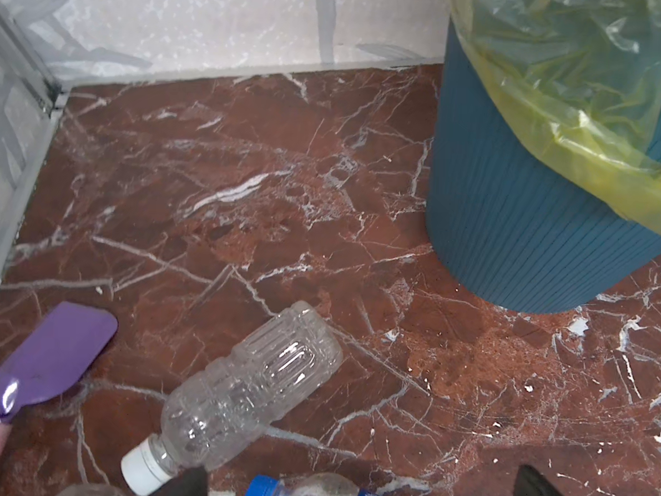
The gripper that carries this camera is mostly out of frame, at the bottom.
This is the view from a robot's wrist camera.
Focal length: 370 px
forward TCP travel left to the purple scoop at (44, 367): 17 cm
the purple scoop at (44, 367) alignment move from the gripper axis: 25 cm left, 11 cm down
